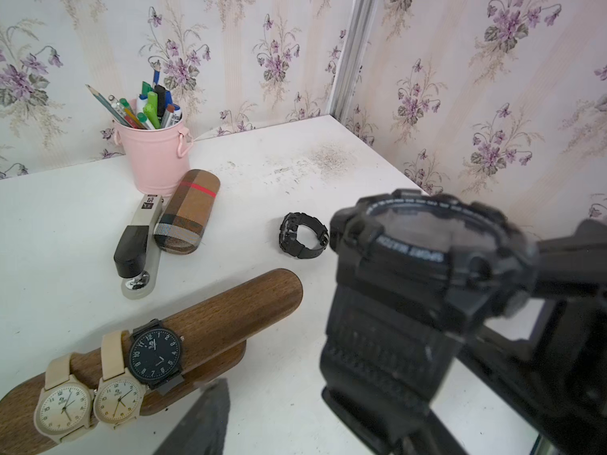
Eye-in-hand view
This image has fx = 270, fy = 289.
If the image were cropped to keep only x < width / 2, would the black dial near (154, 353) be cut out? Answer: no
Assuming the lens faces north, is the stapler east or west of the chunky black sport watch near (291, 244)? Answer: west
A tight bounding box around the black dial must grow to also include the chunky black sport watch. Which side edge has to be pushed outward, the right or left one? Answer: right
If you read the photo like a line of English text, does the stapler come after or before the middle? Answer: before
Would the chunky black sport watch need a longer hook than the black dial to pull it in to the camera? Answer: yes
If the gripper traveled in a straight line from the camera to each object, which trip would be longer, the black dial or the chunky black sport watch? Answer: the chunky black sport watch
